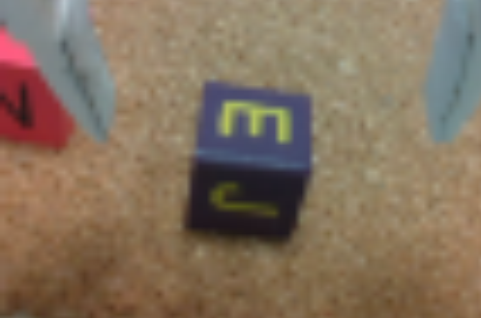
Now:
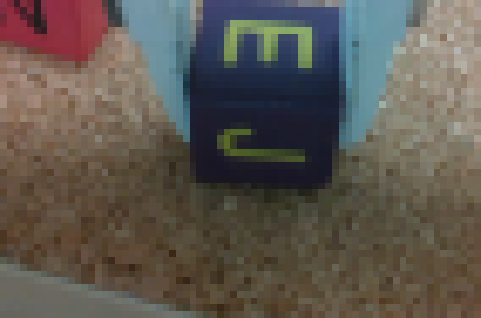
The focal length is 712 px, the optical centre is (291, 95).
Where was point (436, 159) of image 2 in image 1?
[359, 199]
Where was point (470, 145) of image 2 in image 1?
[384, 186]
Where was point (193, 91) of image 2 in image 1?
moved
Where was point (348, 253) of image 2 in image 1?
[300, 280]
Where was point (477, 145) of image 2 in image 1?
[389, 185]
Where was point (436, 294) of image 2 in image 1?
[371, 303]
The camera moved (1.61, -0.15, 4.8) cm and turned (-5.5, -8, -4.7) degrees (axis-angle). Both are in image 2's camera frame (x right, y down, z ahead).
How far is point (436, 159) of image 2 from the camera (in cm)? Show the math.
In image 1: (359, 199)
Lens distortion: small
With the camera's turn undone = (359, 199) rotated by (5.5, 8, 4.7) degrees = (454, 141)
Parallax in x = 454 − 436 = 18 px
Pixels from centre = 454 − 291 = 163 px
Depth = (focal length × move right − pixels from centre × move ahead) ÷ parallax = (712 × 1.61 − 163 × 4.8) ÷ 18 = (1146.32 − 782.4) ÷ 18 = 363.92 ÷ 18 = 20.2 cm
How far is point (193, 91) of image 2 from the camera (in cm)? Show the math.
In image 1: it moved, so can't triangulate
Depth ≈ 16.8 cm
